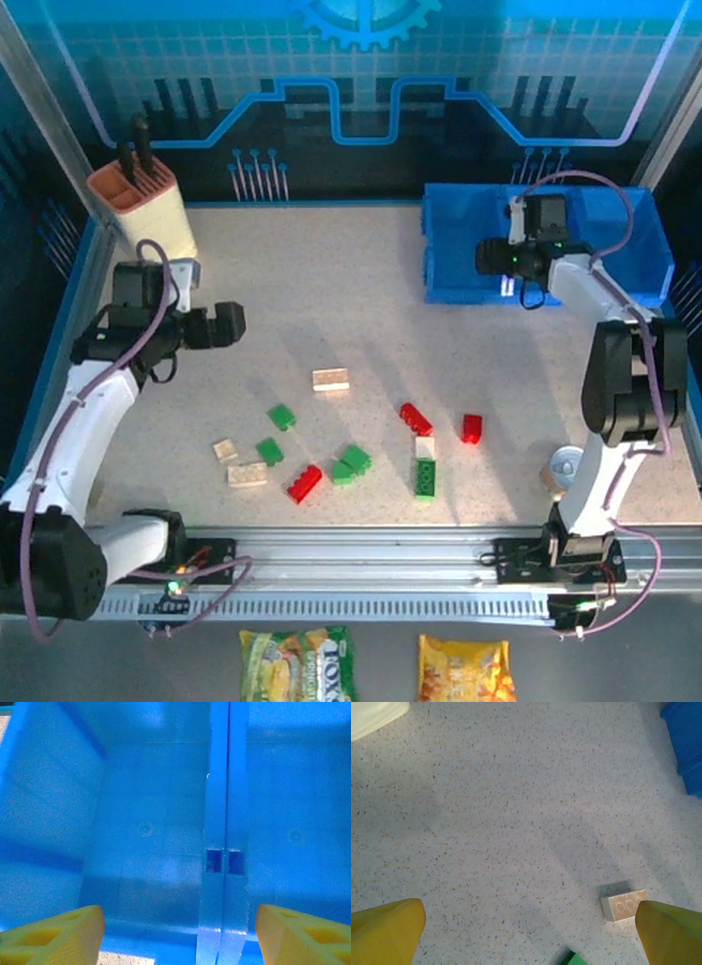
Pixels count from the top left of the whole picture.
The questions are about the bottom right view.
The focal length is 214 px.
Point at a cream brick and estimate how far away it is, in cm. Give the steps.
Location: (624, 904)
Opposite edges: (623, 893), (628, 917)
Size in the image = √((628 - 623)² + (917 - 893)²) = 25 px
Physical size ≈ 3.1 cm
Distance = focal length × physical size / size in the image = 214 × 3.1 / 25 = 26.5 cm
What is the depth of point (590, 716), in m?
0.400
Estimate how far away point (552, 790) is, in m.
0.335
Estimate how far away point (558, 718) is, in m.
0.380
